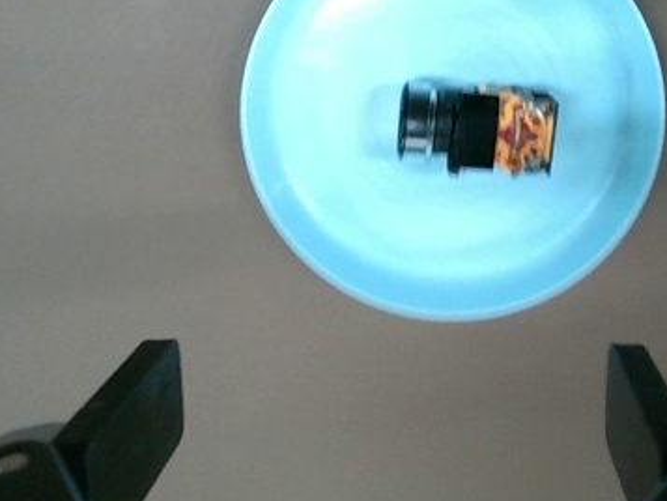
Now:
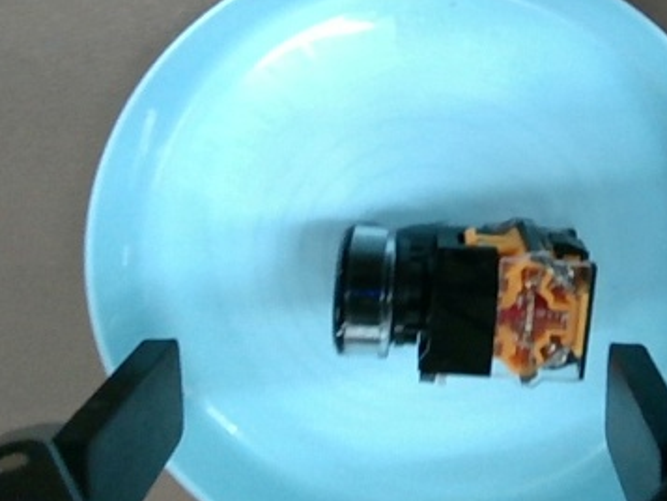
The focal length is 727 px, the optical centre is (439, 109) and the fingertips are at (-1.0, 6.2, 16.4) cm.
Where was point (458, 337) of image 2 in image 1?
[474, 147]
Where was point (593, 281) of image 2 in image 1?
[556, 113]
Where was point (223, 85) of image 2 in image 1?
out of view
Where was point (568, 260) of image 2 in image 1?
[542, 101]
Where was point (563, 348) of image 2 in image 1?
[537, 156]
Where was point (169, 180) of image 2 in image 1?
[291, 55]
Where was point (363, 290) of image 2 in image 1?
[416, 119]
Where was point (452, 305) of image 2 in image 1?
[470, 128]
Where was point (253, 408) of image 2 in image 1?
[341, 197]
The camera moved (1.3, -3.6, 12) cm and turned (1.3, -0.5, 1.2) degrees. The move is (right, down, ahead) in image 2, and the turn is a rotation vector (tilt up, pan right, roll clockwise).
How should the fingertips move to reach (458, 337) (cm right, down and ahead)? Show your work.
In image 1: (474, 147)
Lens distortion: small
With the camera's turn undone = (474, 147) rotated by (-1.3, 0.5, -1.2) degrees = (481, 163)
Shift in y = 163 - 337 = -174 px
Pixels from centre = 163 - 109 = 54 px
Depth = (focal length * move down - pixels from centre * move ahead) / shift = (727 * (-3.6) - 54 * 12) / (-174) = (-2617.2 - 648) / (-174) = -3265.2 / (-174) = 18.8 cm
Right of the camera = (x - centre x) * depth / focal length = (458 - 439) * 18.8 / 727 = 0.5 cm
Down from the camera = (y - centre y) * depth / focal length = (337 - 109) * 18.8 / 727 = 5.9 cm
Offset = (right, down, depth) - fingertips = (0.5, 5.9, 18.8) - (-1.0, 6.2, 16.4) = (1.5, -0.3, 2.4) cm
Between the fingers? no
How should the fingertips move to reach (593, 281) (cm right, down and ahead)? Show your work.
In image 1: (556, 113)
Lens distortion: small
With the camera's turn undone = (556, 113) rotated by (-1.3, 0.5, -1.2) degrees = (563, 127)
Shift in y = 127 - 281 = -154 px
Pixels from centre = 127 - 109 = 18 px
Depth = (focal length * move down - pixels from centre * move ahead) / shift = (727 * (-3.6) - 18 * 12) / (-154) = (-2617.2 - 216) / (-154) = -2833.2 / (-154) = 18.4 cm
Right of the camera = (x - centre x) * depth / focal length = (593 - 439) * 18.4 / 727 = 3.9 cm
Down from the camera = (y - centre y) * depth / focal length = (281 - 109) * 18.4 / 727 = 4.4 cm
Offset = (right, down, depth) - fingertips = (3.9, 4.4, 18.4) - (-1.0, 6.2, 16.4) = (4.9, -1.8, 2.0) cm
Between the fingers? no
